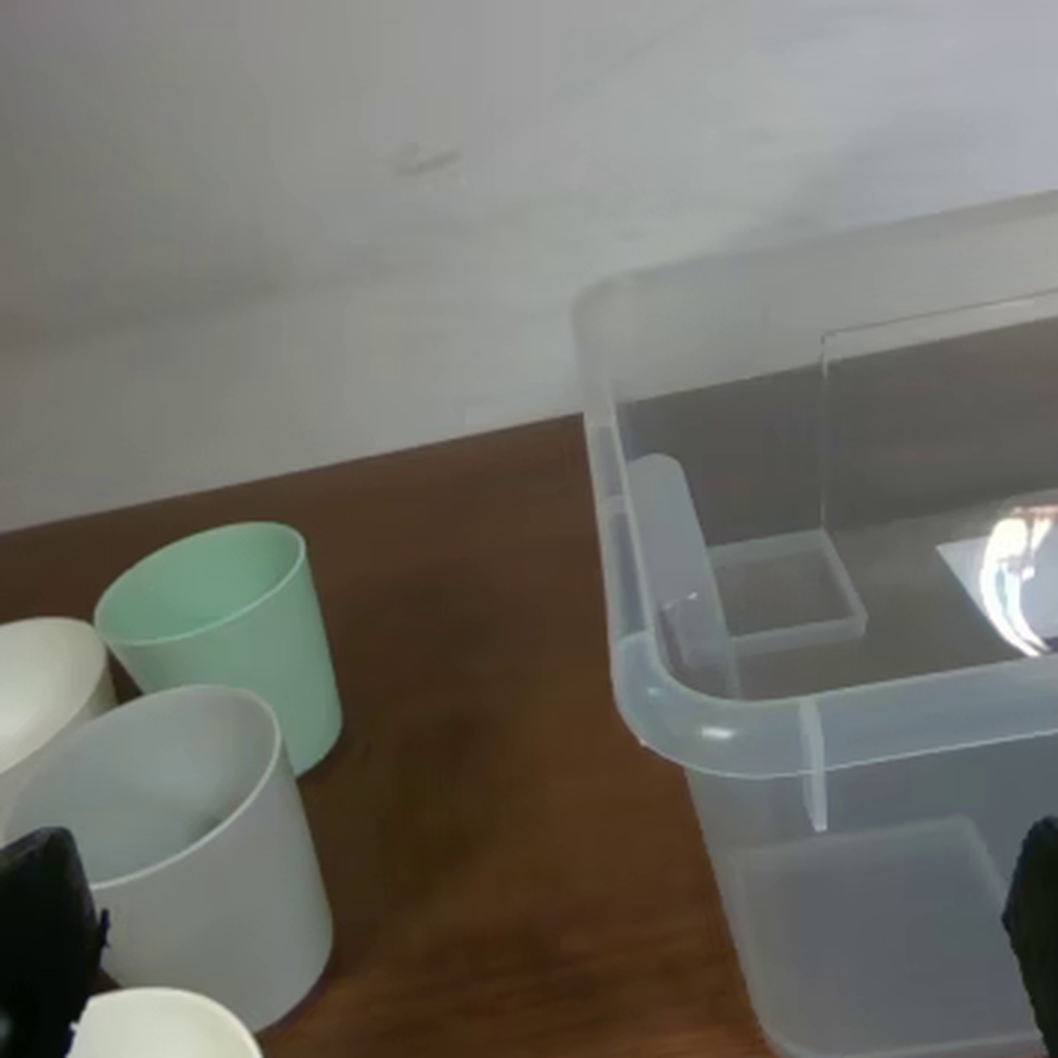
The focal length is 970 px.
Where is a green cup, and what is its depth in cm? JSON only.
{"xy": [194, 641], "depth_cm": 31.5}
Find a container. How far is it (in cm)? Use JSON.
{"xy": [1050, 454], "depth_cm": 41.9}
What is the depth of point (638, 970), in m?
0.273
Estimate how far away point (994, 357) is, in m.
0.395
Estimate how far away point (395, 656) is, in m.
0.429
